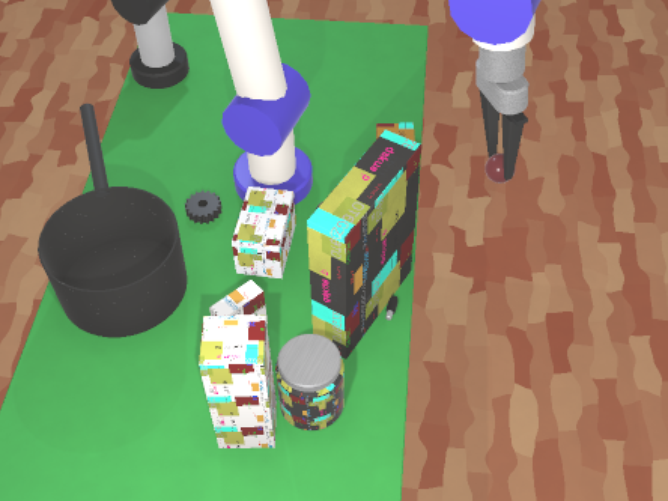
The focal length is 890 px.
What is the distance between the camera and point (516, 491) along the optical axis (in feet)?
6.355

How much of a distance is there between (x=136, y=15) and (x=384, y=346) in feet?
2.402

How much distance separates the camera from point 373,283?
1245 millimetres

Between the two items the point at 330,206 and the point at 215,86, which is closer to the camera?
the point at 330,206

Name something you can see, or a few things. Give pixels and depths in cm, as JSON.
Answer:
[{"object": "pot", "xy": [113, 253], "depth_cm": 140.9}, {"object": "gear", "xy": [203, 206], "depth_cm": 147.3}, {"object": "box", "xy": [363, 241], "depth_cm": 113.4}]

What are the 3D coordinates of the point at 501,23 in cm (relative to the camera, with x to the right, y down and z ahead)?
(19.5, -26.4, 104.5)

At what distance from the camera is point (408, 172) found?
1176mm

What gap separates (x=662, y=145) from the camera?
2622 mm

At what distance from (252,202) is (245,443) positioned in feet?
1.256

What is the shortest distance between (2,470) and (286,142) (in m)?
0.630

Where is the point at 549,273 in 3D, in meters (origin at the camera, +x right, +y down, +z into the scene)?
(0.562, 0.059, 2.323)

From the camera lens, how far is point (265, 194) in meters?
1.385

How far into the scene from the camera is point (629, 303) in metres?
2.258

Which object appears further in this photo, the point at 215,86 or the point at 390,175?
the point at 215,86

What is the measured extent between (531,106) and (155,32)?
1470 millimetres

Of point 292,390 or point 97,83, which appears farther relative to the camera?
point 97,83

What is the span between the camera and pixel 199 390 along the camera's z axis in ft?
4.105

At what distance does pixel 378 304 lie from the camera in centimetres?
130.5
